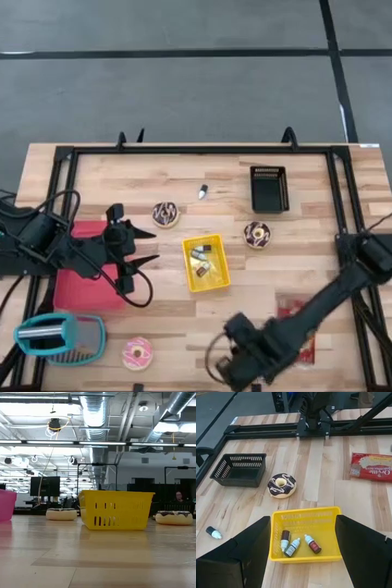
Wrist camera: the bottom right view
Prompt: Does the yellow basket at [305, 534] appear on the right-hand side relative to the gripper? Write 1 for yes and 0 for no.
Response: 1

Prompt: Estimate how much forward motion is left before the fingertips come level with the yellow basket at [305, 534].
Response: 25.8 cm

